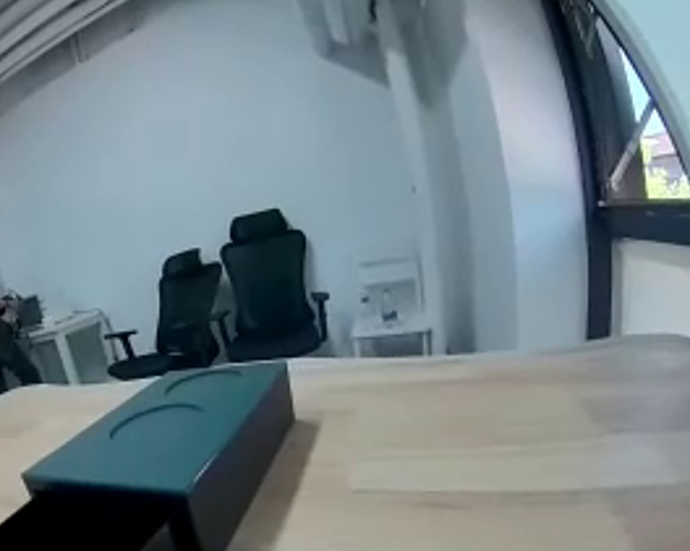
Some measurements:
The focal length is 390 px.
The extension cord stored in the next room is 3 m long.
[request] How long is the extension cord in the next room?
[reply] 3 m
[request] camera to the spot seen at column 184, row 426 distance pls
Tell me briefly.
[reply] About 0.9 feet from the camera.
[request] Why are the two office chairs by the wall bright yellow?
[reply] They aren't yellow; they're black.
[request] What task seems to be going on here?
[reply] Possibly handling something on the table
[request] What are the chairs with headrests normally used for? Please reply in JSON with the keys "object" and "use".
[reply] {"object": "office chair", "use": "sitting at a desk"}
